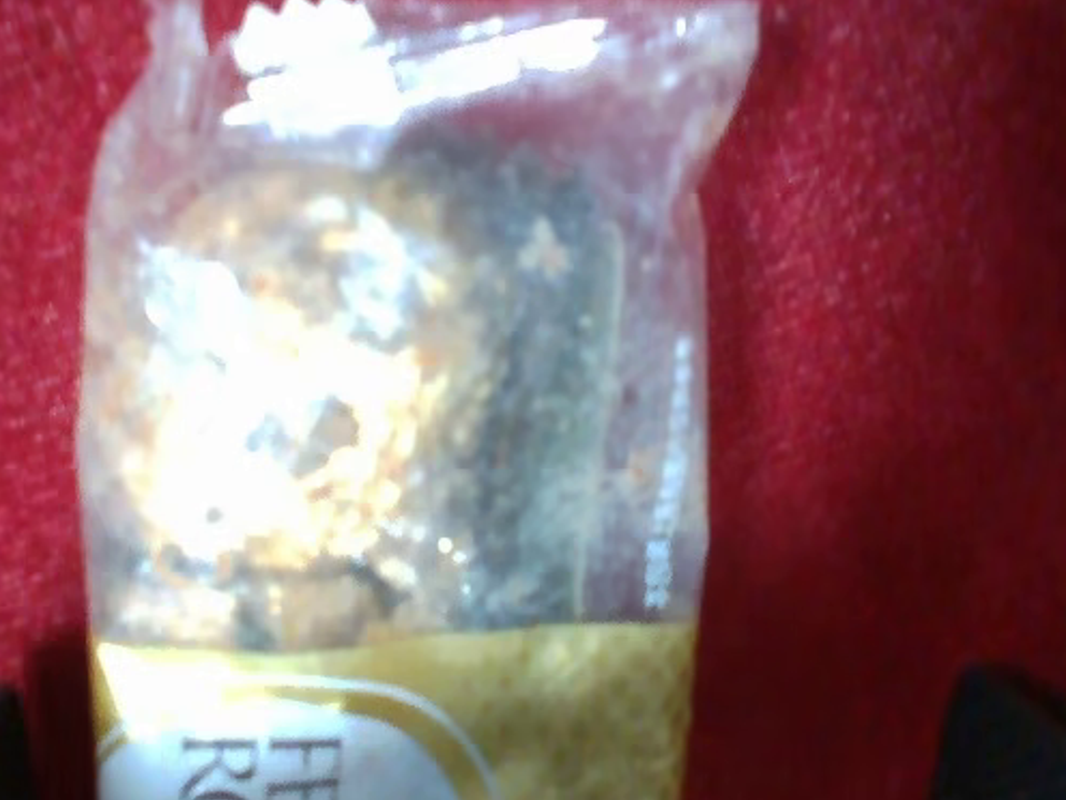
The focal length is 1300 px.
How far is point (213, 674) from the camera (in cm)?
9.5
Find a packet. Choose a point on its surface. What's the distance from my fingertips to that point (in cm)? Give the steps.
Where the fingertips would meet: pixel (484, 760), depth ~ 12.4 cm
Packet: pixel (390, 413), depth ~ 9.1 cm
Forward = object depth - fingertip depth = 9.1 - 12.4 = -3.3 cm
Right of the fingertips ~ -0.8 cm
Down from the fingertips ~ -3.2 cm
Straight-line distance = sqrt(forward**2 + right**2 + down**2) = sqrt((-3.3)**2 + (-0.8)**2 + (-3.2)**2) = 4.7 cm
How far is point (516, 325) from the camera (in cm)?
9.2
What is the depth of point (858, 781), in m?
0.135
